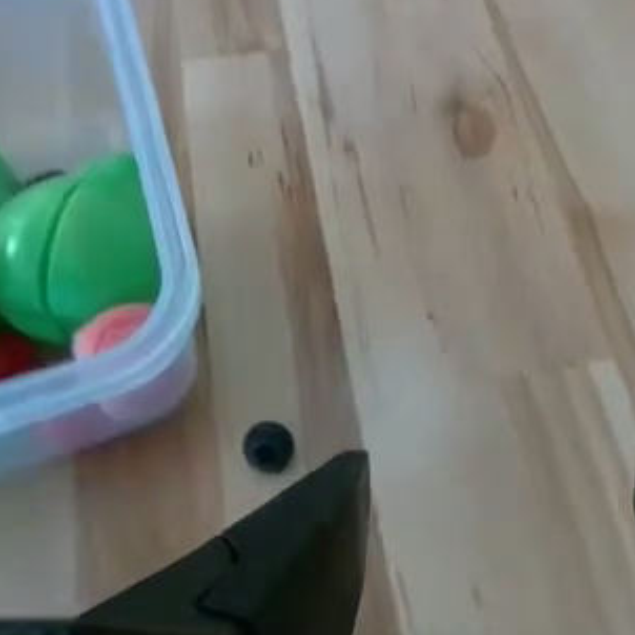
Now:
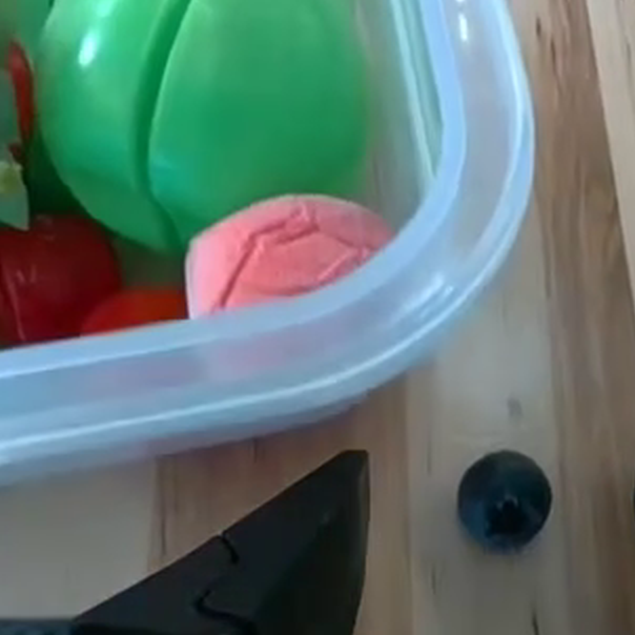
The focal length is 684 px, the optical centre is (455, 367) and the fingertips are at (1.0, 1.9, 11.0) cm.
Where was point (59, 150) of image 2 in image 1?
[1, 301]
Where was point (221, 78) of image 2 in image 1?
[80, 253]
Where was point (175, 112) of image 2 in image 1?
[59, 272]
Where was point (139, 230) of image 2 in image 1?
[46, 333]
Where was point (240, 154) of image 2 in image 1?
[95, 287]
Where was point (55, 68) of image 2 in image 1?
out of view
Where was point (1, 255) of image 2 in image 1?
out of view
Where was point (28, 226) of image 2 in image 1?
out of view
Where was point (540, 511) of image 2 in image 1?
[288, 450]
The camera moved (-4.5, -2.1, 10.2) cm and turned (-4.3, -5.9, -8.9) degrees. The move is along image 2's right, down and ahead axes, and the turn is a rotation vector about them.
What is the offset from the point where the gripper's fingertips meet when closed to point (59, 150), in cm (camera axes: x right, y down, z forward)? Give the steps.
Same point in image 1: (1, 301)
Lens distortion: small
With the camera's turn undone = (1, 301) rotated by (4.3, 5.9, 8.9) degrees = (109, 193)
Shift in x = 109 - 59 = 50 px
Pixels from centre = 109 - 455 = -346 px
Depth = (focal length * move right - pixels from centre * move ahead) / shift = (684 * (-4.5) - (-346) * 10.2) / 50 = (-3078 - (-3529.2)) / 50 = 451.2 / 50 = 9.0 cm
Right of the camera = (x - centre x) * depth / focal length = (59 - 455) * 9.0 / 684 = -5.2 cm
Down from the camera = (y - centre y) * depth / focal length = (150 - 367) * 9.0 / 684 = -2.9 cm
From the fingertips = (right, down, depth) - fingertips = (-5.2, -2.9, 9.0) - (1.0, 1.9, 11.0) = (-6.2, -4.8, -2.0) cm
Between the fingers? no
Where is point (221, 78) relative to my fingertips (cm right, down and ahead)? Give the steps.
Same point in image 1: (80, 253)
Lens distortion: small
With the camera's turn undone = (80, 253) rotated by (4.3, 5.9, 8.9) degrees = (186, 156)
Shift in y = 156 - 78 = 78 px
Pixels from centre = 156 - 367 = -211 px
Depth = (focal length * move down - pixels from centre * move ahead) / shift = (684 * (-2.1) - (-211) * 10.2) / 78 = (-1436.4 - (-2152.2)) / 78 = 715.8 / 78 = 9.2 cm
Right of the camera = (x - centre x) * depth / focal length = (221 - 455) * 9.2 / 684 = -3.1 cm
Down from the camera = (y - centre y) * depth / focal length = (78 - 367) * 9.2 / 684 = -3.9 cm
From the fingertips = (right, down, depth) - fingertips = (-3.1, -3.9, 9.2) - (1.0, 1.9, 11.0) = (-4.1, -5.8, -1.8) cm
Between the fingers? no
